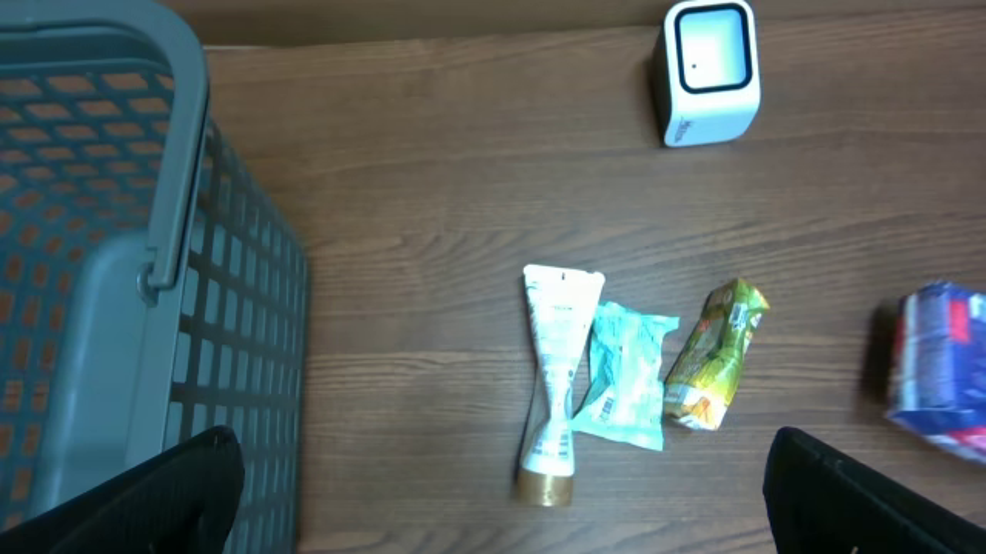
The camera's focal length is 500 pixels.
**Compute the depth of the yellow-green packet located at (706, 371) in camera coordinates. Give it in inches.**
The camera is 16.7 in from the yellow-green packet located at (706, 371).

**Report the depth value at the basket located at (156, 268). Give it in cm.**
It's about 22.7 cm away.

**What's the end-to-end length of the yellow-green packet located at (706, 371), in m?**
0.137 m.

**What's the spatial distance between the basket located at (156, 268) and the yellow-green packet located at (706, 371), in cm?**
About 39.8 cm, straight-line.

